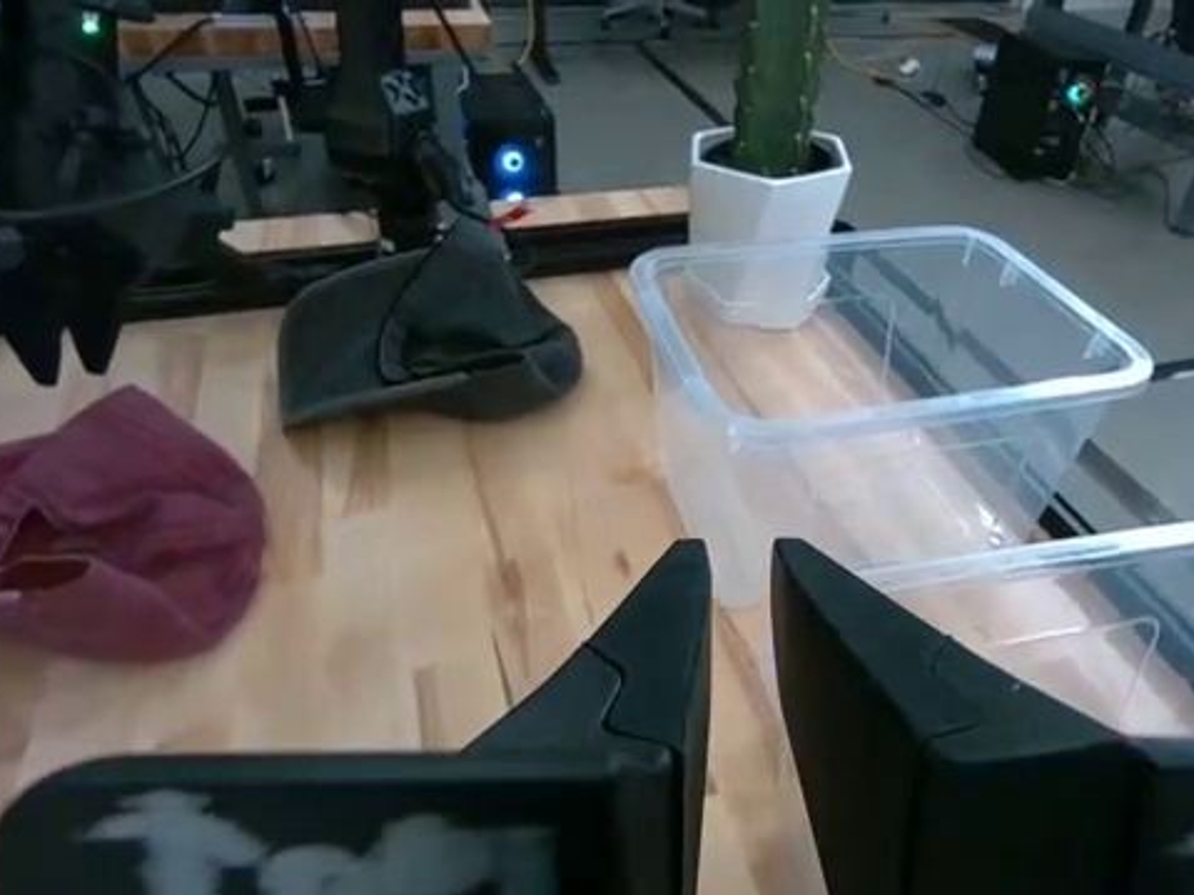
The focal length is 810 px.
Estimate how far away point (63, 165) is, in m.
0.40
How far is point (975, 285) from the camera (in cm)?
54.4
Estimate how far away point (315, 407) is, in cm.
54.9
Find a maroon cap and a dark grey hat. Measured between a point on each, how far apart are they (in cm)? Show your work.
Maroon cap: pixel (73, 537), depth ≈ 46.4 cm
Dark grey hat: pixel (422, 332), depth ≈ 63.6 cm
Difference across the image ≈ 20.6 cm
Depth difference = 63.6 − 46.4 = 17.2 cm
Straight-line distance = √(difference across the image² + depth difference²) = √(20.6² + 17.2²) = 26.8 cm
